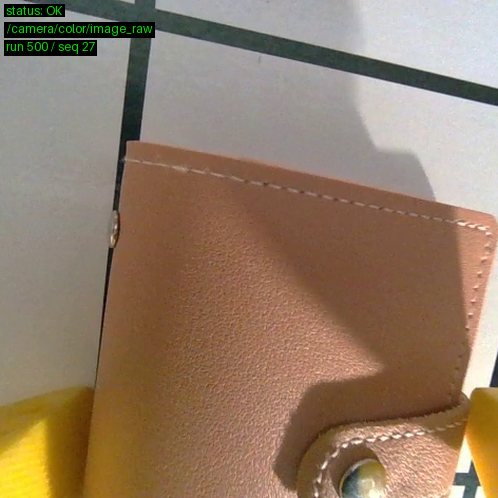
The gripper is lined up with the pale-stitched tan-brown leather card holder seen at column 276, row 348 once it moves 0.0 inches left and 1.1 inches up.
